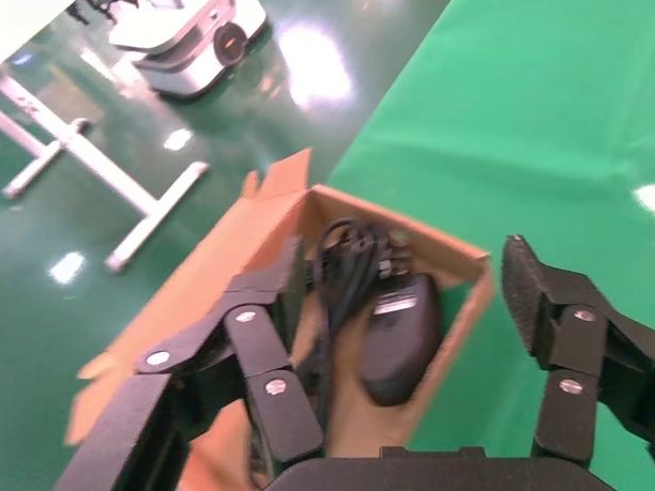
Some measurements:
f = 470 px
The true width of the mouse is 0.053 meters.
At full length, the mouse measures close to 0.101 meters.
